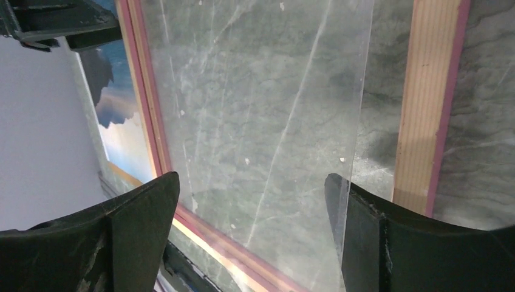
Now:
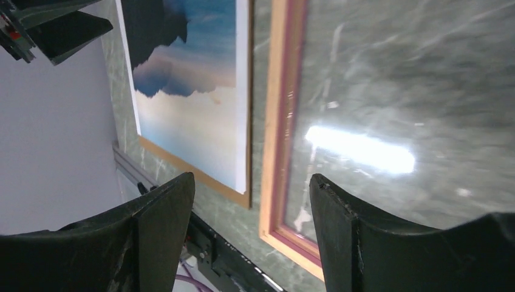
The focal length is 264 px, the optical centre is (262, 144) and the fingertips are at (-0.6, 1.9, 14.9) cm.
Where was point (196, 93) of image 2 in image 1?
[126, 120]
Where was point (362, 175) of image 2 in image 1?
[207, 162]
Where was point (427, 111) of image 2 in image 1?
[217, 106]
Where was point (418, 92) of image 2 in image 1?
[210, 94]
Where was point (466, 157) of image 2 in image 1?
[240, 135]
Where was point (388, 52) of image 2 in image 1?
[192, 70]
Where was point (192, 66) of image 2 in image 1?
[120, 100]
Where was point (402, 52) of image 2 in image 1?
[196, 69]
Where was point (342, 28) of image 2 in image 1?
[171, 59]
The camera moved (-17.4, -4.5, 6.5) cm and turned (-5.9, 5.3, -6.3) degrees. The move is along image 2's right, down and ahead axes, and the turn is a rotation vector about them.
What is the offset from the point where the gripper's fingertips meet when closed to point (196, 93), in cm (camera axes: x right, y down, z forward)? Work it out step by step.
In image 1: (126, 120)
Lens distortion: small
With the camera's turn undone = (126, 120) rotated by (5.9, -5.3, 6.3) degrees = (96, 73)
Disparity in x = 96 − 196 = -100 px
Pixels from centre = 96 − 262 = -166 px
Depth = (focal length × move right − pixels from centre × move ahead) ÷ disparity = (264 × (-17.4) − (-166) × 6.5) ÷ (-100) = (-4593.6 − (-1079)) ÷ (-100) = -3514.6 ÷ (-100) = 35.1 cm
Right of the camera = (x − centre x) × depth ÷ focal length = (196 − 262) × 35.1 ÷ 264 = -8.8 cm
Down from the camera = (y − centre y) × depth ÷ focal length = (93 − 144) × 35.1 ÷ 264 = -6.8 cm
Offset = (right, down, depth) − fingertips = (-8.8, -6.8, 35.1) − (-0.6, 1.9, 14.9) = (-8.2, -8.7, 20.2) cm
Is that point where the fingertips would close? no
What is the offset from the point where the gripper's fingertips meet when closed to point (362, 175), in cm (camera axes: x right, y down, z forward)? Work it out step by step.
In image 1: (207, 162)
Lens distortion: small
With the camera's turn undone = (207, 162) rotated by (5.9, -5.3, 6.3) degrees = (181, 127)
Disparity in x = 181 − 362 = -181 px
Pixels from centre = 181 − 262 = -81 px
Depth = (focal length × move right − pixels from centre × move ahead) ÷ disparity = (264 × (-17.4) − (-81) × 6.5) ÷ (-181) = (-4593.6 − (-526.5)) ÷ (-181) = -4067.1 ÷ (-181) = 22.5 cm
Right of the camera = (x − centre x) × depth ÷ focal length = (362 − 262) × 22.5 ÷ 264 = 8.5 cm
Down from the camera = (y − centre y) × depth ÷ focal length = (175 − 144) × 22.5 ÷ 264 = 2.6 cm
Offset = (right, down, depth) − fingertips = (8.5, 2.6, 22.5) − (-0.6, 1.9, 14.9) = (9.1, 0.7, 7.6) cm
Is that point where the fingertips would close? no
